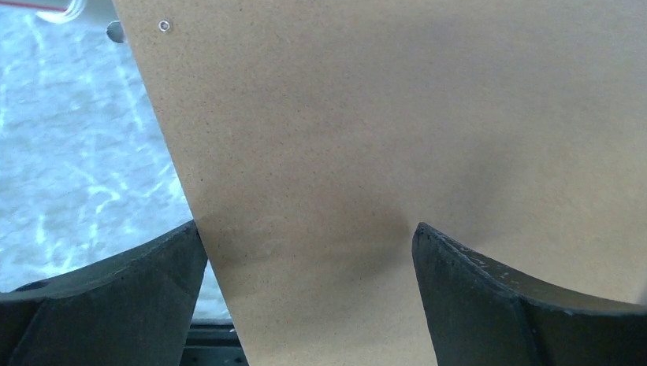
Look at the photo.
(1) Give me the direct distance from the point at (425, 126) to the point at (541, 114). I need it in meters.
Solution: 0.056 m.
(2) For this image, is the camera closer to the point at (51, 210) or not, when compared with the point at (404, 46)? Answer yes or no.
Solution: No.
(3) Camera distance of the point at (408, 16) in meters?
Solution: 0.134 m.
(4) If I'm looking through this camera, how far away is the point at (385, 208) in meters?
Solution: 0.153 m.
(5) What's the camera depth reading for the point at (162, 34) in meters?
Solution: 0.119 m.
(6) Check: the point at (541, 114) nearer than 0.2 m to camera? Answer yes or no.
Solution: Yes.
